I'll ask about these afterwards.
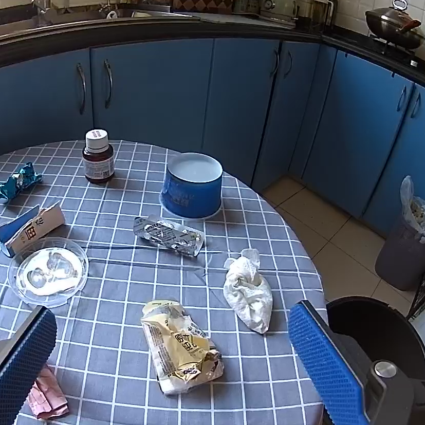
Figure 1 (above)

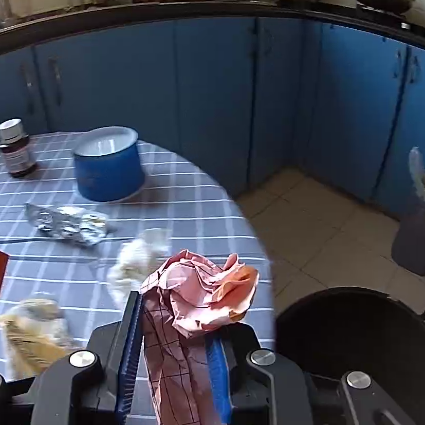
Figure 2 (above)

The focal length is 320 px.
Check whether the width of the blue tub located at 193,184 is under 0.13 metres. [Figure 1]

yes

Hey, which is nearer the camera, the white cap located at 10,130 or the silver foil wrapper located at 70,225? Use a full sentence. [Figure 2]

Of the white cap located at 10,130 and the silver foil wrapper located at 70,225, the camera is closer to the silver foil wrapper.

